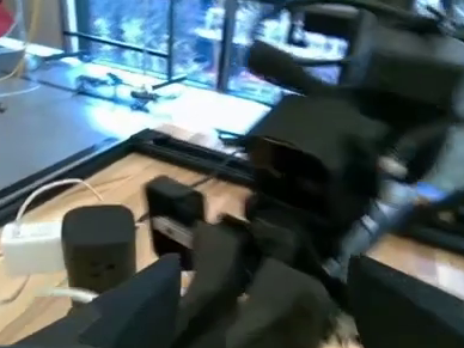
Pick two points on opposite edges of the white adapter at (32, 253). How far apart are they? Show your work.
Physical span: about 4.2 cm
Opposite edges: (30, 223), (34, 272)
Apparent span = sqrt((34 - 30)^2 + (272 - 223)^2) = 49 px
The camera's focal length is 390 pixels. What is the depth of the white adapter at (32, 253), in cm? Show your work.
Depth = focal length * physical span / apparent span = 390 * 4.2 / 49 = 33.4 cm
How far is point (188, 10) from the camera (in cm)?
336.5
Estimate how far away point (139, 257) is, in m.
0.527
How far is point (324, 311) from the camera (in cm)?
17.1
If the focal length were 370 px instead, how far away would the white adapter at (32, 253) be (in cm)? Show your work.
Depth = focal length * physical span / apparent span = 370 * 4.2 / 49 = 31.7 cm
